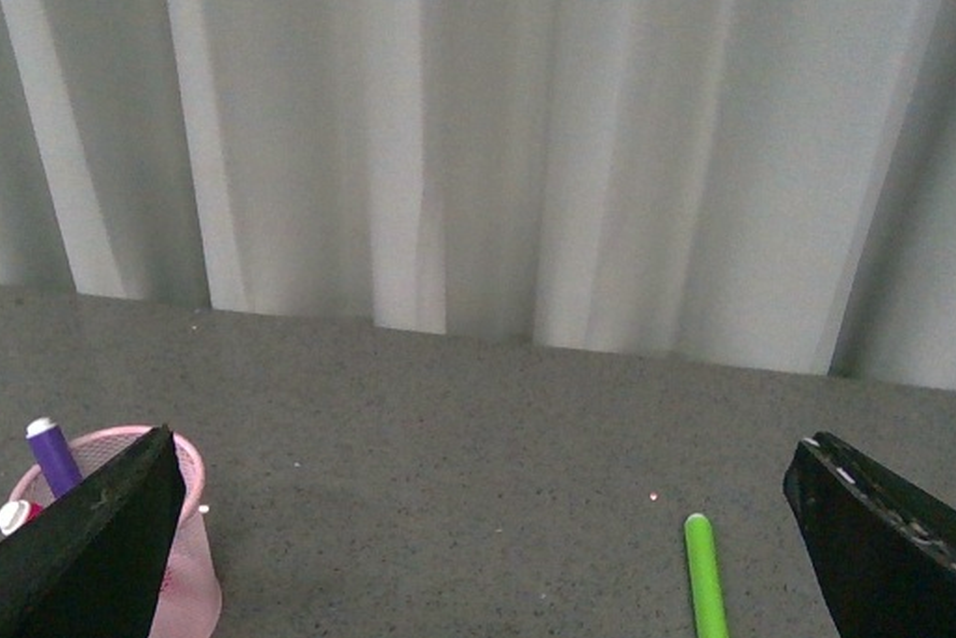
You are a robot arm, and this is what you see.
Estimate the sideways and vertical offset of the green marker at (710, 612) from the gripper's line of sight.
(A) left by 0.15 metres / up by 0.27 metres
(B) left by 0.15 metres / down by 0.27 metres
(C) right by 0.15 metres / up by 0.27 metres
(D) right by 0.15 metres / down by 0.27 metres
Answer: (D) right by 0.15 metres / down by 0.27 metres
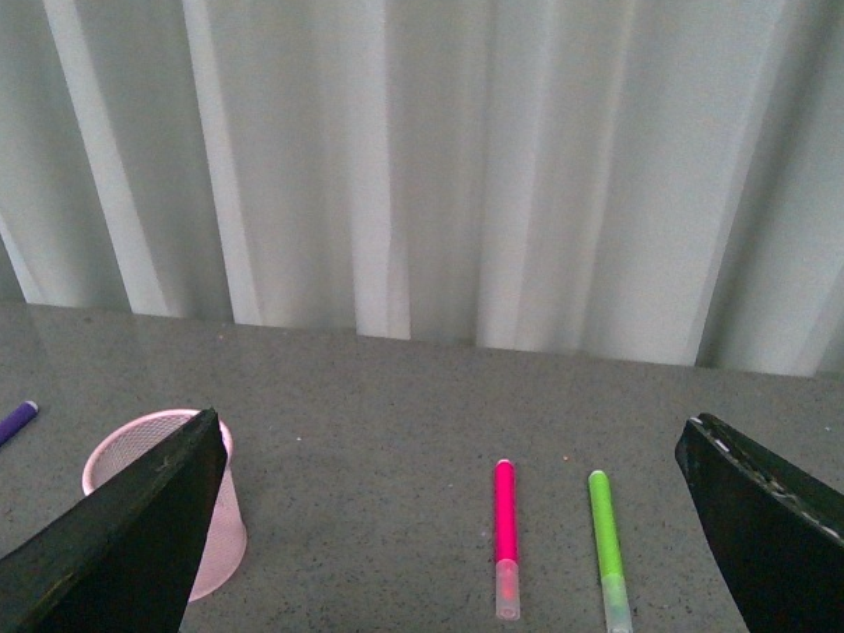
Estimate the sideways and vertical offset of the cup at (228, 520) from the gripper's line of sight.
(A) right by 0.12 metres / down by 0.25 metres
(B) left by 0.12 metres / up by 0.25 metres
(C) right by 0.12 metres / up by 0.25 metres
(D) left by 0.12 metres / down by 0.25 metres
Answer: (D) left by 0.12 metres / down by 0.25 metres
